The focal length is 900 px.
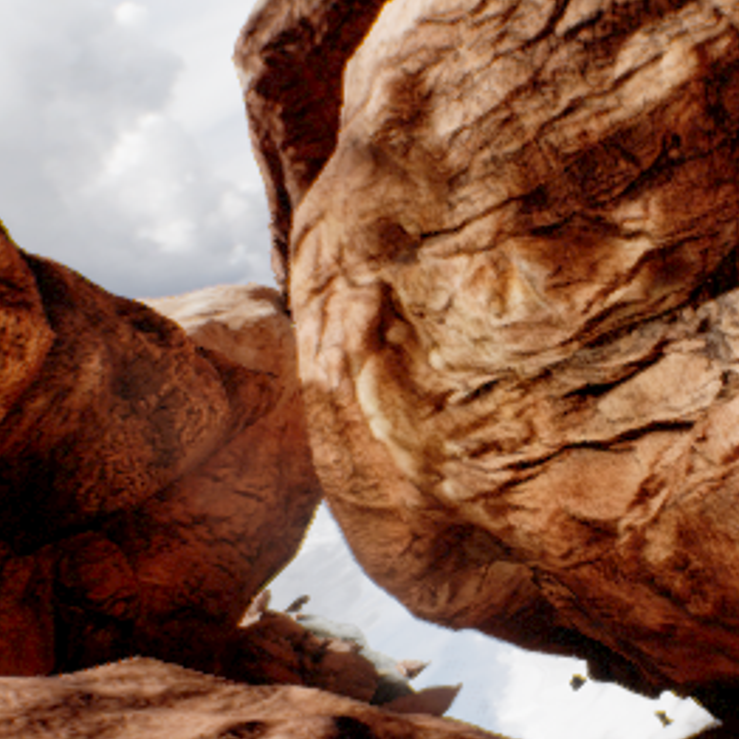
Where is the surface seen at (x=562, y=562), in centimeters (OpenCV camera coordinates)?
(483, 480, 2152)

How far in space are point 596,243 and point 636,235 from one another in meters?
1.03

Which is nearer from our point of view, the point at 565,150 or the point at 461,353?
the point at 565,150

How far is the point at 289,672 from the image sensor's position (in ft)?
173

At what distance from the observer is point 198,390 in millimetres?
39570

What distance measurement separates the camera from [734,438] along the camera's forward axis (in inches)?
719

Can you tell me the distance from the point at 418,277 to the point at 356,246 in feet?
6.98

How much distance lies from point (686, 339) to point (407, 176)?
357 inches

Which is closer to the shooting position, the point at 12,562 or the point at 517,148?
the point at 517,148

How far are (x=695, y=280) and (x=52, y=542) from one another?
94.9ft

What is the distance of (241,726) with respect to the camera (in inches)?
228

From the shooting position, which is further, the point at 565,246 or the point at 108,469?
the point at 108,469

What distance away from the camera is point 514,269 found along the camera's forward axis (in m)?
22.2

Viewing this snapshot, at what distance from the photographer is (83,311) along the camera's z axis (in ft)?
124

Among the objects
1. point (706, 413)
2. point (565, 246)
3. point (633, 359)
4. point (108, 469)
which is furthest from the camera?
point (108, 469)

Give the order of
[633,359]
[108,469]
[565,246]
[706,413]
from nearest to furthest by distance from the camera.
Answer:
1. [706,413]
2. [633,359]
3. [565,246]
4. [108,469]

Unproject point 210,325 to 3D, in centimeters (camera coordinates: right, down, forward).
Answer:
(-696, -180, 4562)

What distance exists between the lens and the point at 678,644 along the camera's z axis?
21366 mm

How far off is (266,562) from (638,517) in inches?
1130

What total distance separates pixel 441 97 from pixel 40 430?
805 inches

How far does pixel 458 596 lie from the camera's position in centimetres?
2591

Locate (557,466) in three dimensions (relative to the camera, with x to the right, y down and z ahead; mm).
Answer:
(4540, 2341, 20965)

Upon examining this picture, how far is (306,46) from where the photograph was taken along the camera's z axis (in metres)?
47.1
